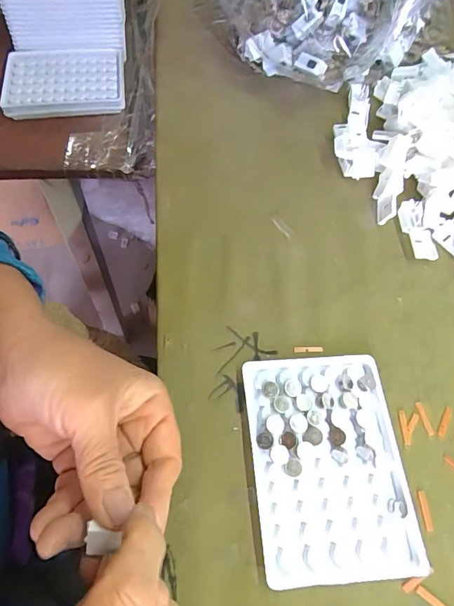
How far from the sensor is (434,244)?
0.349 metres

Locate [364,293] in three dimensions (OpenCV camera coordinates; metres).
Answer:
(0.107, -0.008, 0.331)

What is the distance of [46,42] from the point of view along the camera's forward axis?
0.449 metres

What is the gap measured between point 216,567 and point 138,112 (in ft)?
1.388

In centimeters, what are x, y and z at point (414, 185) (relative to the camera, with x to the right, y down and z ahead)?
(17.0, -10.8, 38.1)

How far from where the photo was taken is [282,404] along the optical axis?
0.928ft

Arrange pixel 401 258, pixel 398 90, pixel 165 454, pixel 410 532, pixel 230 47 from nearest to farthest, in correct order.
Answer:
1. pixel 165 454
2. pixel 410 532
3. pixel 401 258
4. pixel 398 90
5. pixel 230 47

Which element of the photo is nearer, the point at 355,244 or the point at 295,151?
the point at 355,244

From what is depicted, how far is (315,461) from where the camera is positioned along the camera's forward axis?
273 millimetres

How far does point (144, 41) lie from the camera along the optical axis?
491mm

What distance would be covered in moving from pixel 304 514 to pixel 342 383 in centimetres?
8.6

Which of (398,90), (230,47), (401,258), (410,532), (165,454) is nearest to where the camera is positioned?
(165,454)

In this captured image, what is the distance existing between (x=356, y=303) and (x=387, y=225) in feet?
0.274

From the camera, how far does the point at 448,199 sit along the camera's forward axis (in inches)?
14.11

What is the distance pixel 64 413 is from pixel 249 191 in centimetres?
25.7

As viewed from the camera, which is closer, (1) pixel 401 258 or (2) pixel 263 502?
(2) pixel 263 502

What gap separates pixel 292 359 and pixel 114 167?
27.1 cm

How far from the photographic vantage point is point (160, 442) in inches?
9.00

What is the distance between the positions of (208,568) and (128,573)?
4.72 inches

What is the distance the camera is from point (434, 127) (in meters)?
0.352

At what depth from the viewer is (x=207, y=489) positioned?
0.265 m

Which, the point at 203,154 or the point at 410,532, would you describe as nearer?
the point at 410,532

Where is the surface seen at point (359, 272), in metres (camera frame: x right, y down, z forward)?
(0.106, -0.025, 0.338)
